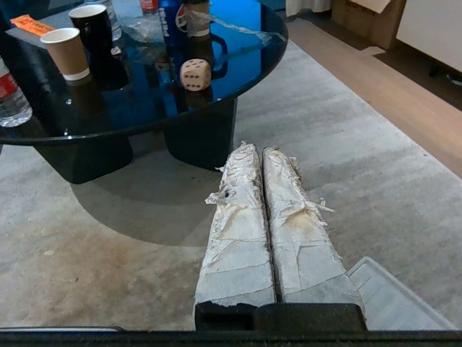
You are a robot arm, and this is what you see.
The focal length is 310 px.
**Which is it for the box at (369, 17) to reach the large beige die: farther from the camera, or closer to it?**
closer

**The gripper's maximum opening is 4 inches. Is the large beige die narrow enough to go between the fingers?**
Yes.

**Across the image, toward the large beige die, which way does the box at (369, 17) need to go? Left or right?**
left

